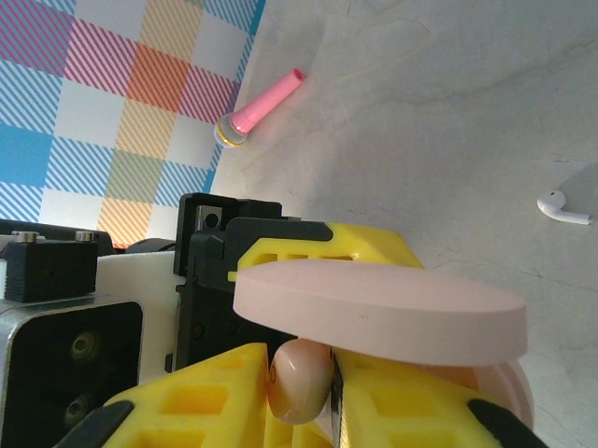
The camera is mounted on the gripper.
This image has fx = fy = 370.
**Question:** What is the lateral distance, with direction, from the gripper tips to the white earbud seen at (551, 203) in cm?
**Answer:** Looks like 17.1 cm to the right.

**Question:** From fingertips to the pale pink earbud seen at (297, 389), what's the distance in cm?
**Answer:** It measures 1.4 cm.

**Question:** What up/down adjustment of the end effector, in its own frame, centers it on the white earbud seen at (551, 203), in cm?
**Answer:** It's 2.2 cm down.

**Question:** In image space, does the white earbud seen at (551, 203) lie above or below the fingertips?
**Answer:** In the shot, the white earbud seen at (551, 203) is above the fingertips.

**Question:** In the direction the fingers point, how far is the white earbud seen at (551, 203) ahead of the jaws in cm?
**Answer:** I'd say 15.9 cm.

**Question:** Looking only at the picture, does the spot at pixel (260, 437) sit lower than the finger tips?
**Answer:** Yes.

